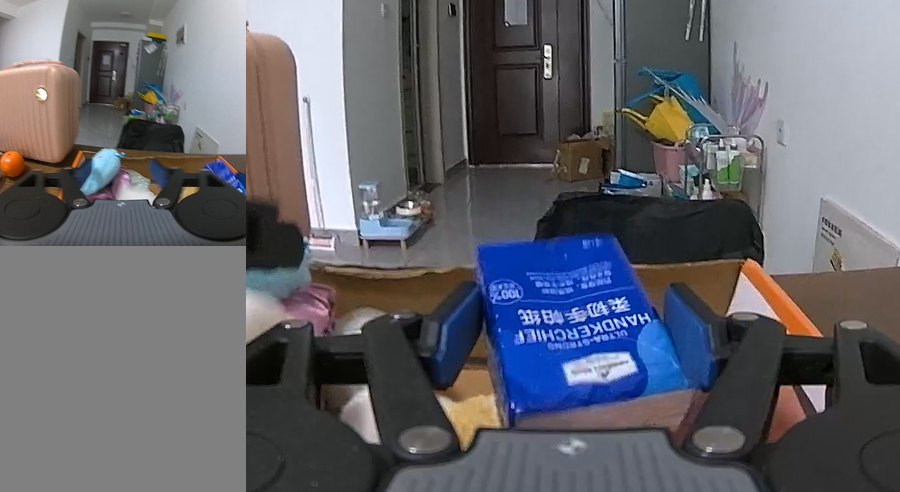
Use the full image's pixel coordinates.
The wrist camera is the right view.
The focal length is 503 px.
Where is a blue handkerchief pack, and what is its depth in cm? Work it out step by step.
Position in the image: (580, 328)
Edges: (487, 336), (650, 303)
Span in the image = sqrt((650 - 487)**2 + (336 - 303)**2) = 166 px
Real span ~ 4.6 cm
Depth = focal length * real span / span in the image = 503 * 4.6 / 166 = 13.9 cm
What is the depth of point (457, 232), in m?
2.98
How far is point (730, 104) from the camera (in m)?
2.33
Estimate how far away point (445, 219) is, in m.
3.21
